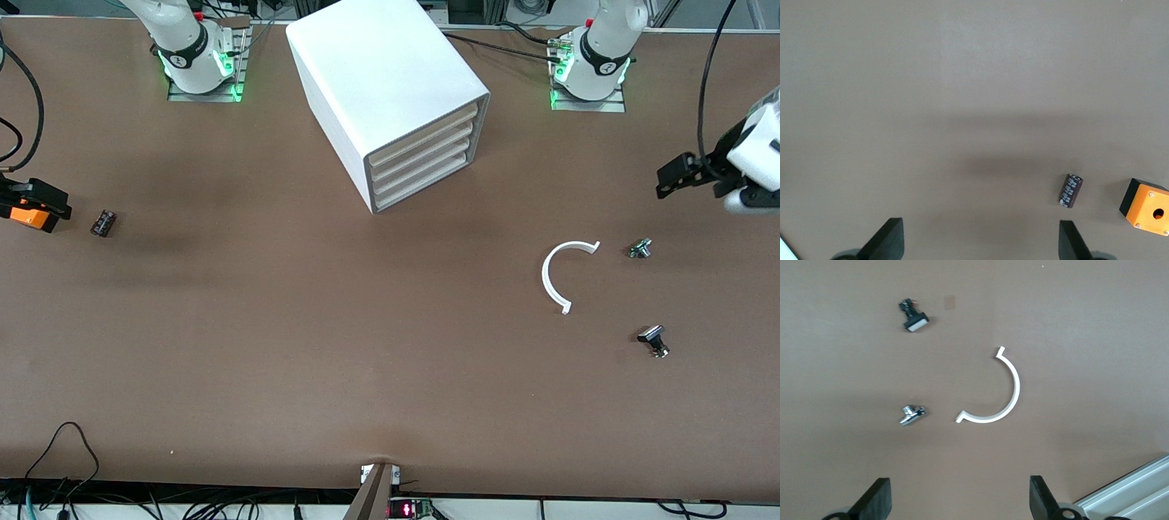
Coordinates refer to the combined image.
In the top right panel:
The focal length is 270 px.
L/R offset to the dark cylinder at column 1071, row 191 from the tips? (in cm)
15.2cm right
